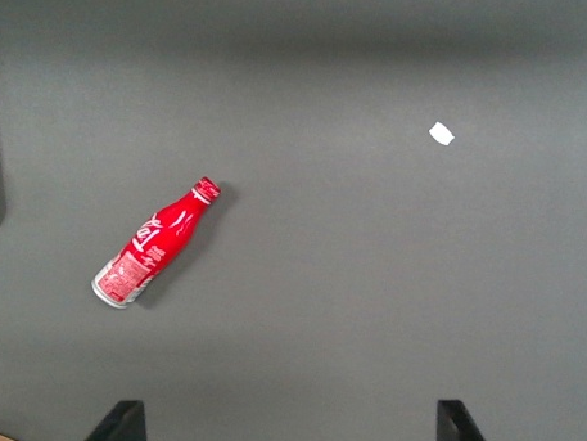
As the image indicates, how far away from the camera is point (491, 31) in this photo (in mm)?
561

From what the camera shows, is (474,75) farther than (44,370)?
No

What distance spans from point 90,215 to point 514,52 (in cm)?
51.2

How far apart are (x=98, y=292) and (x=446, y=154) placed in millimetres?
424

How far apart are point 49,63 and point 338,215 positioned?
364mm

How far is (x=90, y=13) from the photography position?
584mm

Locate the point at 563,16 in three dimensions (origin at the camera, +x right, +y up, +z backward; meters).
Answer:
(0.296, 0.224, -0.556)

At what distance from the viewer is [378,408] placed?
608 millimetres

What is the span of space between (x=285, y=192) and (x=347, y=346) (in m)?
0.197

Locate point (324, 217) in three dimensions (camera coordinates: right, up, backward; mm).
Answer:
(36, 3, -589)

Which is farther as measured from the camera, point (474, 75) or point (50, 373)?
point (50, 373)

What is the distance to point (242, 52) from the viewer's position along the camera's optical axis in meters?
0.578

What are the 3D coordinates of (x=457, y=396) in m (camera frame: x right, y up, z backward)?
(0.199, -0.213, -0.604)

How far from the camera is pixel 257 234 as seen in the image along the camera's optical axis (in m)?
0.595

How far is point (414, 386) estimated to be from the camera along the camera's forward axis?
23.75 inches

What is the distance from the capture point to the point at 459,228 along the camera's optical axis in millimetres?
581

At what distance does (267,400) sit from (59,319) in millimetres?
264

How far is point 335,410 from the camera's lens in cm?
61.0

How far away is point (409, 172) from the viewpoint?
57.9 cm

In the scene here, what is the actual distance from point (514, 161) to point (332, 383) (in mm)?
336
